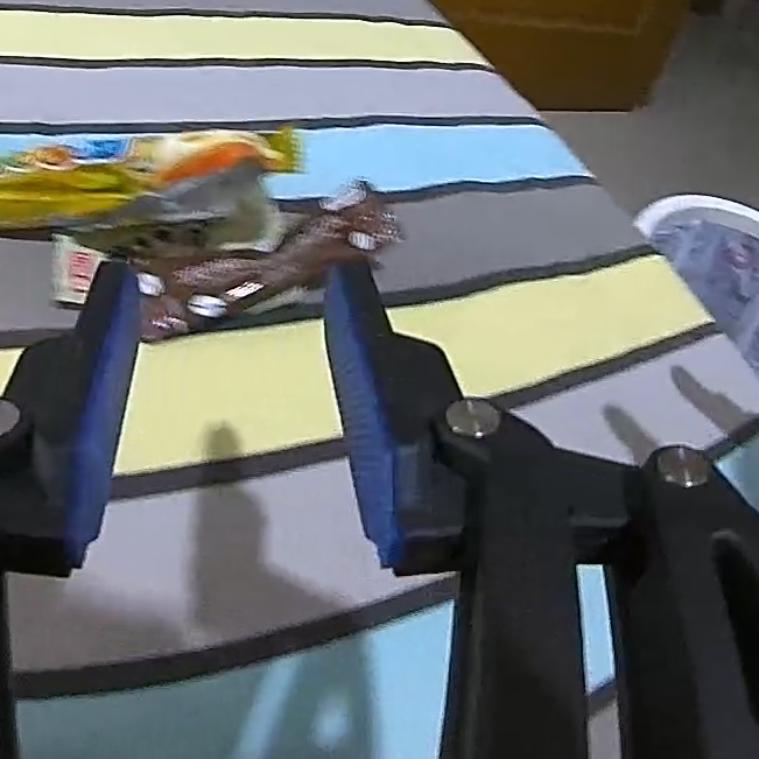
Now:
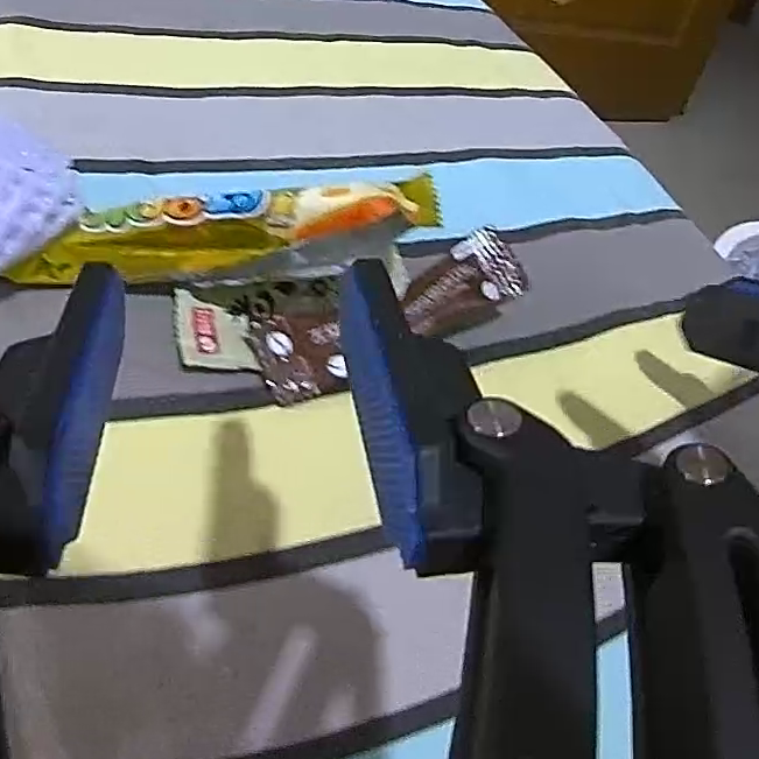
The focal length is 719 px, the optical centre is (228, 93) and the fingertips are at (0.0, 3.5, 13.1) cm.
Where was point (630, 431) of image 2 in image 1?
[512, 387]
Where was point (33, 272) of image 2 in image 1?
out of view
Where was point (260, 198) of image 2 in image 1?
[126, 145]
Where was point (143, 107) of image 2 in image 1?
[50, 76]
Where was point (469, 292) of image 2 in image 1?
[338, 240]
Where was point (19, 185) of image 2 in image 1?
out of view
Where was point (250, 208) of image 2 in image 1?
[116, 154]
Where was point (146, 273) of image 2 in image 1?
[26, 218]
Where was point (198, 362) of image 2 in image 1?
[70, 299]
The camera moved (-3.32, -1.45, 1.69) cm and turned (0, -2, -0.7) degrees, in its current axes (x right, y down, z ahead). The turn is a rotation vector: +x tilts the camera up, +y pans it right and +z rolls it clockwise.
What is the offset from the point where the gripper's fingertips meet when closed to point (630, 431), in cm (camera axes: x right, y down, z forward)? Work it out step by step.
Match in image 1: (512, 387)
Lens distortion: too large to triangulate
Depth by eye ≈ 19.4 cm
Right of the camera ≈ 13.5 cm
Down from the camera ≈ 11.4 cm
Offset = (right, down, depth) − fingertips = (13.5, 11.4, 19.4) − (0.0, 3.5, 13.1) = (13.5, 7.9, 6.3) cm
Between the fingers? no
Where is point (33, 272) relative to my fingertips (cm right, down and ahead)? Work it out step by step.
Match in image 1: out of view, so can't triangulate
Depth by eye ≈ 20.6 cm
Right of the camera ≈ -5.9 cm
Down from the camera ≈ 5.4 cm
Offset = (right, down, depth) − fingertips = (-5.9, 5.4, 20.6) − (0.0, 3.5, 13.1) = (-5.9, 1.9, 7.5) cm
Between the fingers? no
